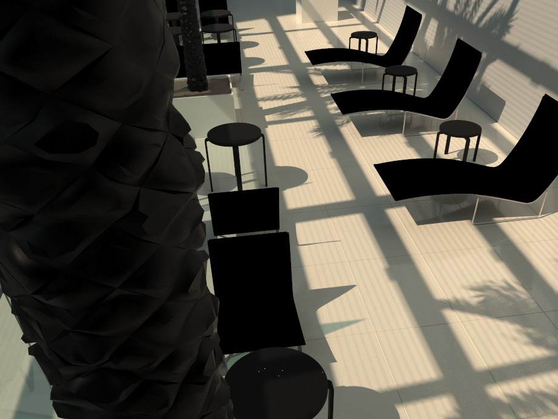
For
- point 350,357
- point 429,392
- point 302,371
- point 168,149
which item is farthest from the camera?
point 350,357

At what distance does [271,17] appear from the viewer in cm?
1617

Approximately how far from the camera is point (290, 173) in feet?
24.9

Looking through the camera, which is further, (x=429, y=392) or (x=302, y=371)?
(x=429, y=392)

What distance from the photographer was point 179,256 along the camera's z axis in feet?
1.90

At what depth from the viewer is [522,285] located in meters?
5.22

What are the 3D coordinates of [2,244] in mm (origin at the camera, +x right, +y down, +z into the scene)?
(-274, 35, 526)

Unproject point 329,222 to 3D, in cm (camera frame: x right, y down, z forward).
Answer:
(61, 16, 640)

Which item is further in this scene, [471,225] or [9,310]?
[471,225]

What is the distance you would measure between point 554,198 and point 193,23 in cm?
563

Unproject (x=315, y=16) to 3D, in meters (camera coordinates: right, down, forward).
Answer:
(1.00, -5.14, 15.35)

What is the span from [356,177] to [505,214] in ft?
6.58

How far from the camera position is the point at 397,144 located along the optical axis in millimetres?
8267

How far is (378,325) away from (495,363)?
3.45 ft

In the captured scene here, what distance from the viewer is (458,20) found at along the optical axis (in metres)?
10.7

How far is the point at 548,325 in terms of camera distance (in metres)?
4.69

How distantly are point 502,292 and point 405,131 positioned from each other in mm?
4135

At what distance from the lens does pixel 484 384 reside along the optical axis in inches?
162

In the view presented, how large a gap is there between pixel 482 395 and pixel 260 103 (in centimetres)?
721

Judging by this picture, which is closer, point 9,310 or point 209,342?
point 209,342

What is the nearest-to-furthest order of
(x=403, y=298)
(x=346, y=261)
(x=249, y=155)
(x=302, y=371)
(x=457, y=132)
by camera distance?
(x=302, y=371), (x=403, y=298), (x=346, y=261), (x=457, y=132), (x=249, y=155)

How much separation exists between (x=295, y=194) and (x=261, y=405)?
4202mm

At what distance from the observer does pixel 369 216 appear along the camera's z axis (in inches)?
256
